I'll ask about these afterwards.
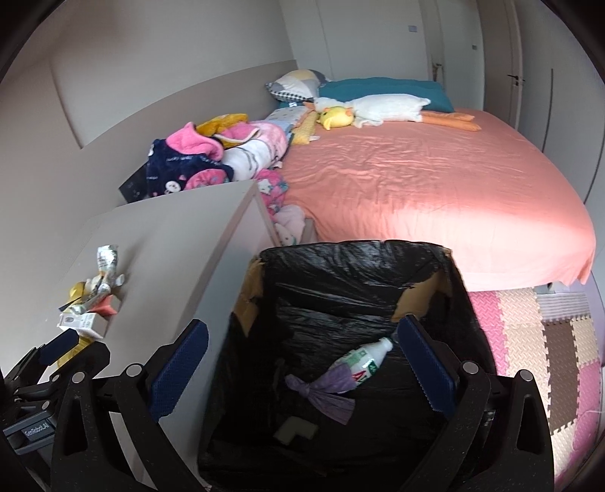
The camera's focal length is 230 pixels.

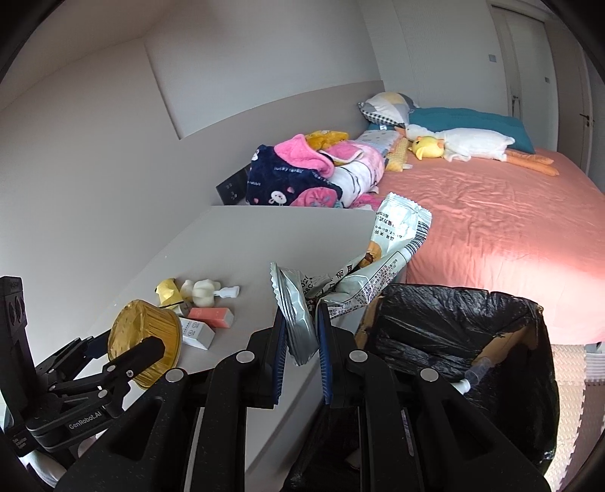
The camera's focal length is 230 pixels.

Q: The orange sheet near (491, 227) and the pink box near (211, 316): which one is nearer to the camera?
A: pink box
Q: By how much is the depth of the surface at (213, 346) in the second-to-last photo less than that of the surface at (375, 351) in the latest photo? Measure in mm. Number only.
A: 149
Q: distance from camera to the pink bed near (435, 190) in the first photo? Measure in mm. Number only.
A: 715
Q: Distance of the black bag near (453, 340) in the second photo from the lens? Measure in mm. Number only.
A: 364
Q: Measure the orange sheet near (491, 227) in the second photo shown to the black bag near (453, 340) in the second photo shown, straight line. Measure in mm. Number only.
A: 553
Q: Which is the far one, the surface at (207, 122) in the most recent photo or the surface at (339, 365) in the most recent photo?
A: surface at (207, 122) in the most recent photo
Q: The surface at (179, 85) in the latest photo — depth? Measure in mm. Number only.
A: 445
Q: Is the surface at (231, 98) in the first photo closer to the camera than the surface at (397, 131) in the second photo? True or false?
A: true
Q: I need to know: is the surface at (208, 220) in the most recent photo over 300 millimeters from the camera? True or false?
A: true
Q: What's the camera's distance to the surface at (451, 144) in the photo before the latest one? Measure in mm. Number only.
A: 907
